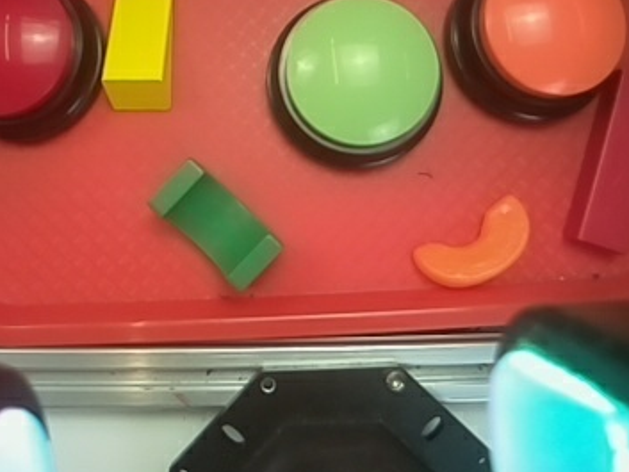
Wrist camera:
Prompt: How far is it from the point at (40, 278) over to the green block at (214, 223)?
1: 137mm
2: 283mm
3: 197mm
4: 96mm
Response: 4

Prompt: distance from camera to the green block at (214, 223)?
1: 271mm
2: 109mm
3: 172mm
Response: 1

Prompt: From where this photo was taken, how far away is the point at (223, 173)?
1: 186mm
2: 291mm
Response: 2

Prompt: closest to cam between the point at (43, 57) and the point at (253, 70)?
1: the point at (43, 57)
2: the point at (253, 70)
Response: 1

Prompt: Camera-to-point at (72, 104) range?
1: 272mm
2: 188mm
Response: 1

